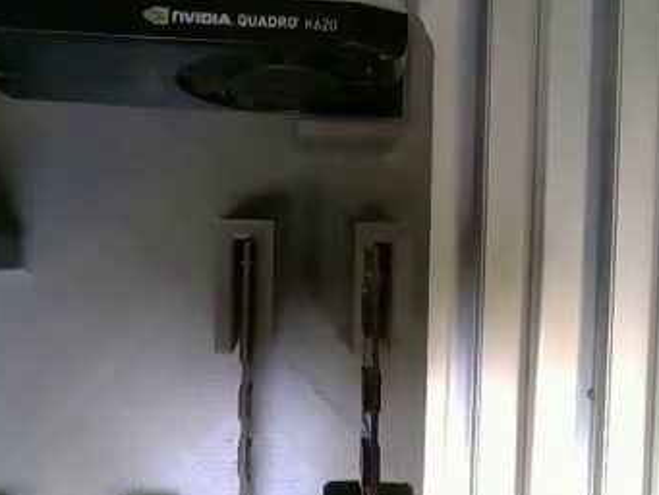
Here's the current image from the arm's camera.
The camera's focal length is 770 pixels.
1. Distance between pixel column 648, row 262 and pixel column 2, row 238 please
A. 3.6 in
B. 1.8 in
C. 14.8 in
D. 7.3 in
D
2. Is it the case that pixel column 563, row 238 is closer to the camera than pixel column 263, row 37?
A. No
B. Yes
A
3. Estimate the distance between the camera and pixel column 2, row 238.
A. 3.9 in
B. 8.1 in
B
4. Estimate the distance that separates pixel column 399, row 244 and pixel column 563, row 238.
A. 3.5 in
B. 2.0 in
B
5. Estimate depth: pixel column 648, row 262.
A. 9.0 in
B. 5.4 in
A
6. Say the depth of pixel column 113, row 385.
A. 16.5 in
B. 8.5 in
B
7. Pixel column 601, row 304 — depth?
A. 9.0 in
B. 4.3 in
A
